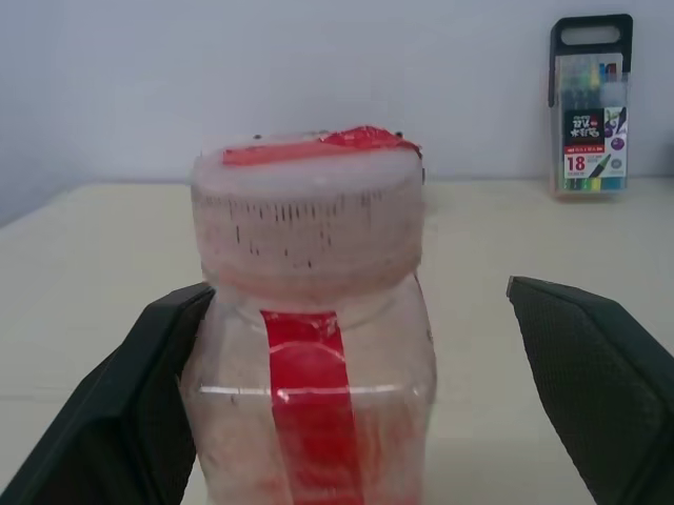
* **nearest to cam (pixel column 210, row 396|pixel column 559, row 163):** pixel column 210, row 396
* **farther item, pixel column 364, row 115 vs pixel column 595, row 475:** pixel column 364, row 115
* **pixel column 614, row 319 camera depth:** 7 cm
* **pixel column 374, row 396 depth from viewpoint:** 7 cm
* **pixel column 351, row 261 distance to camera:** 7 cm
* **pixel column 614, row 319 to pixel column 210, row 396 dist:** 7 cm
